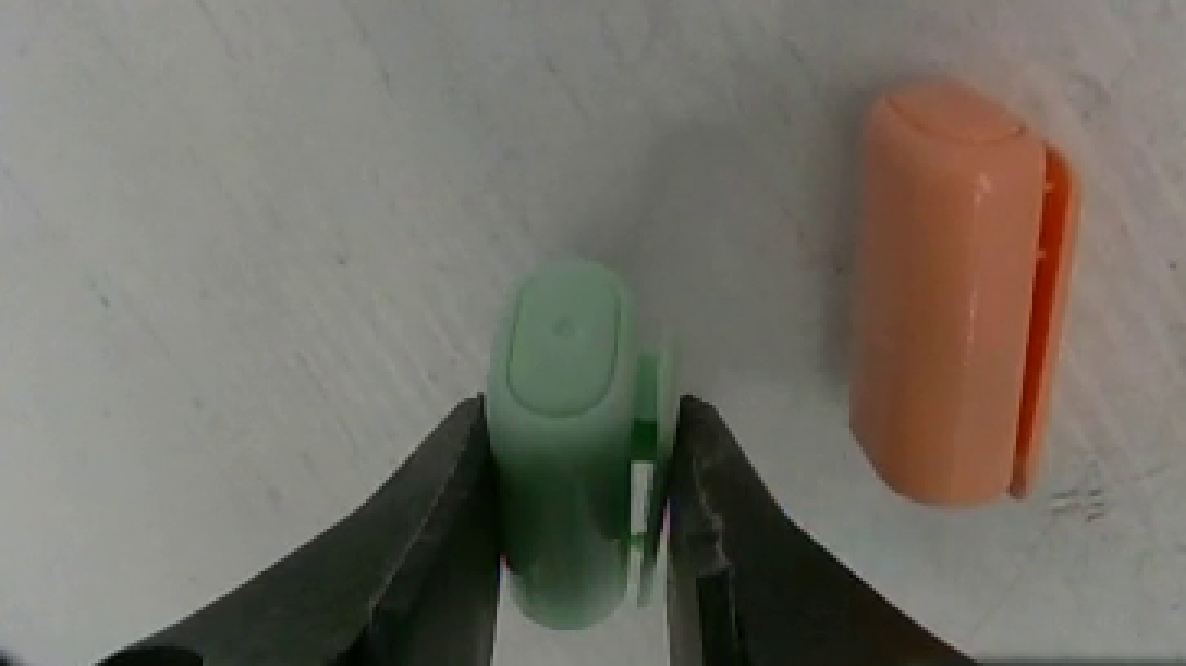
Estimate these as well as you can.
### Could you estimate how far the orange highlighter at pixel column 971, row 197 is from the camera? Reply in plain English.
Roughly 4.7 inches.

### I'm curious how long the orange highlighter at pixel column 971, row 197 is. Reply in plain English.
around 1.7 inches

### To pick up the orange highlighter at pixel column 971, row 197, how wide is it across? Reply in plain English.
Approximately 0.8 inches.

